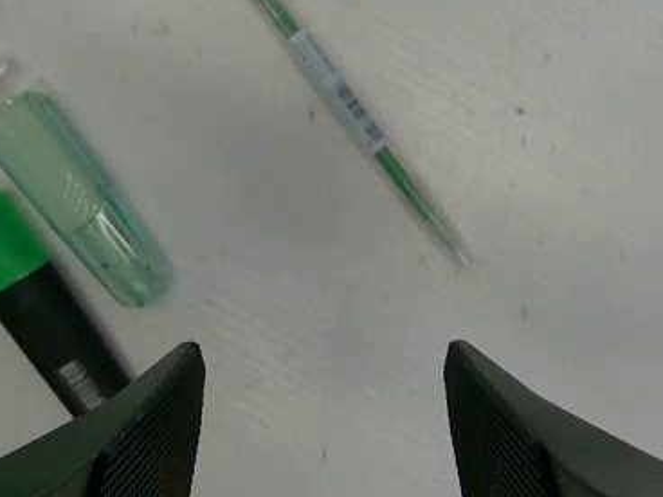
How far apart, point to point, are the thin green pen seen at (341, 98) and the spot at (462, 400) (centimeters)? 14 centimeters.
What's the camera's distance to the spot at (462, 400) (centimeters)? 13 centimeters.
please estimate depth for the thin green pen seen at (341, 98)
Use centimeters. 25 centimeters.
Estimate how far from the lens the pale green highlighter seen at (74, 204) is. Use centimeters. 24 centimeters.
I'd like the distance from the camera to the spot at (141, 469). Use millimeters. 100 millimeters.
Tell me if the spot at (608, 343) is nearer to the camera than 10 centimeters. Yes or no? No.
